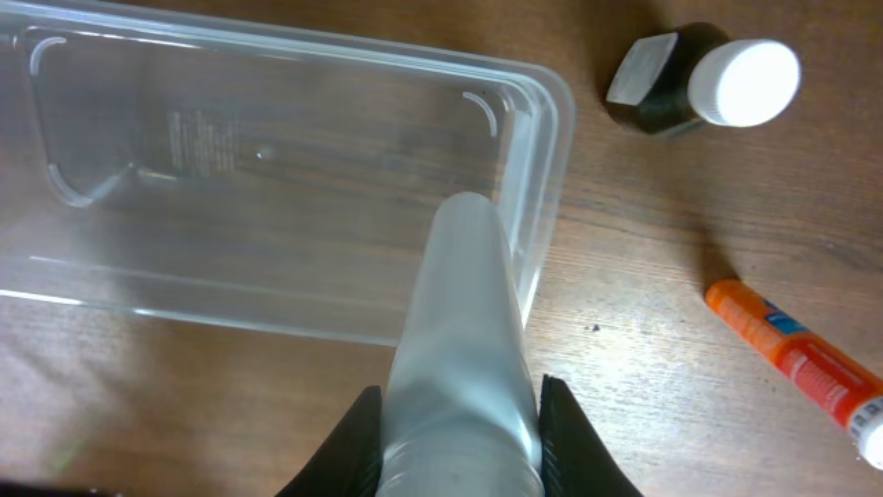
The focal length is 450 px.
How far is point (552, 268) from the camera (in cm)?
30.9
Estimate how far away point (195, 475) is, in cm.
38.5
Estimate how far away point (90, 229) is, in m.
0.305
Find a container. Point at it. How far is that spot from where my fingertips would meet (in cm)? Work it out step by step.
Where the fingertips would meet: at (436, 411), depth ≈ 9.5 cm
Container: at (237, 156), depth ≈ 28.5 cm
Forward = object depth - fingertip depth = 28.5 - 9.5 = 19.0 cm
Right of the fingertips ≈ -12.7 cm
Down from the fingertips ≈ -9.2 cm
Straight-line distance = √(forward² + right² + down²) = √(19.0² + (-12.7)² + (-9.2)²) = 24.6 cm
